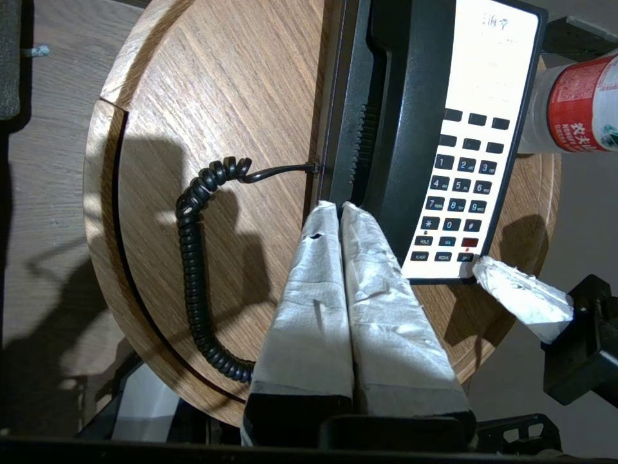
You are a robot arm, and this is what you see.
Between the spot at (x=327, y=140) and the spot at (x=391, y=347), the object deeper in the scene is the spot at (x=327, y=140).
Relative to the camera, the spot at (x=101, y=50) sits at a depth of 75.6 cm.
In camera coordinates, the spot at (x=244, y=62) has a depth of 28.3 cm.
